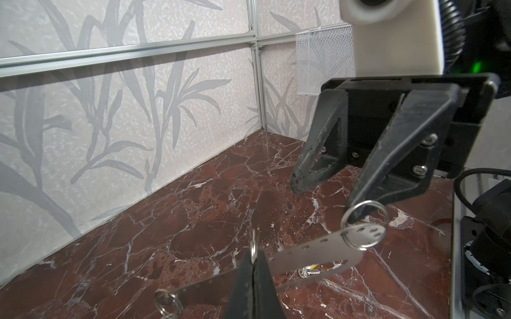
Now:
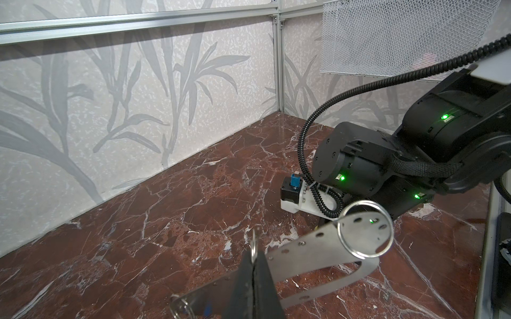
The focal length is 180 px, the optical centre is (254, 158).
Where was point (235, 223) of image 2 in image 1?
[223, 247]
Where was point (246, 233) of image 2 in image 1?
[234, 257]
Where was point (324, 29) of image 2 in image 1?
[298, 54]
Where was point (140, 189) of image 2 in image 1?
[122, 219]
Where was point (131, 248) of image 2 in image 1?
[113, 284]
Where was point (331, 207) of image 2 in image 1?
moved
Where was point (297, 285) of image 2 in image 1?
[287, 307]
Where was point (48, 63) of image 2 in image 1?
[22, 97]
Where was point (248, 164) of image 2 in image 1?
[234, 184]
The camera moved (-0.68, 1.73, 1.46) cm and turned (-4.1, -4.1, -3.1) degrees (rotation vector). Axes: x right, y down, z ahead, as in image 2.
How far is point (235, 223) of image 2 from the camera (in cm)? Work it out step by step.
Match in image 1: (223, 247)
Lens distortion: small, but non-square pixels can throw off triangulation
Estimated depth ≈ 41.2 cm
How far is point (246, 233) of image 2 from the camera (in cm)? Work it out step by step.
Match in image 1: (234, 257)
Lens distortion: small, but non-square pixels can throw off triangulation
Estimated depth ≈ 38.8 cm
